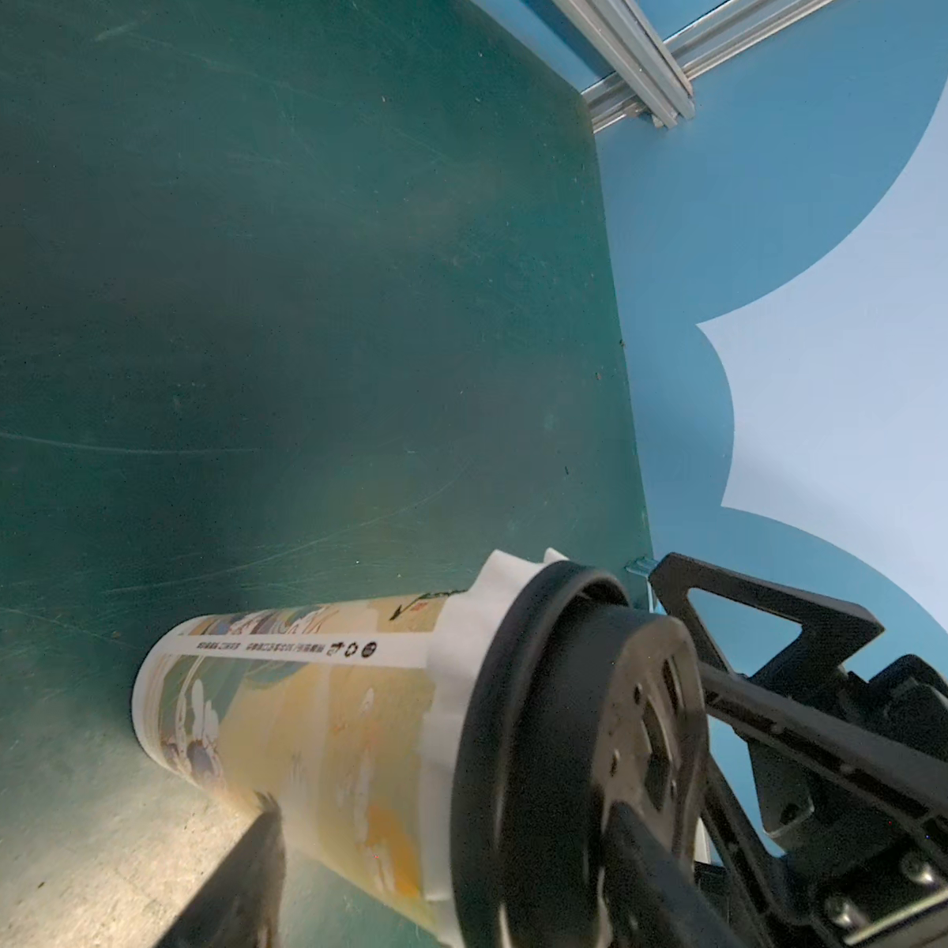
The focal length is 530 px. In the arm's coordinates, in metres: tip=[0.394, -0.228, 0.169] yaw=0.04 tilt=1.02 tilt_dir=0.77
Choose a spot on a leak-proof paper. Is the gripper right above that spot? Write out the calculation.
Leak-proof paper: at (464, 657)
Where the gripper would land: (448, 800)
Error right in the image ≈ 0.005 m
Error up in the image ≈ 0.023 m
Image right, in the arm's axes = (cos(yaw), sin(yaw)) = (cos(0.04), sin(0.04)) = (0.999, 0.040)
Image up, in the arm's axes = (-sin(yaw), cos(yaw)) = (-0.040, 0.999)
Move = error right × image right + error up × image up = 0.005 × (0.999, 0.040) + 0.023 × (-0.040, 0.999) = (0.004, 0.023) m
New position = tip + move = (0.394, -0.228) + (0.004, 0.023) = (0.398, -0.205) m
Length of the move = √(0.004² + 0.023²) = 0.023 m
Lined up (within 0.02 m)? 0.023 ≥ 0.02, so no
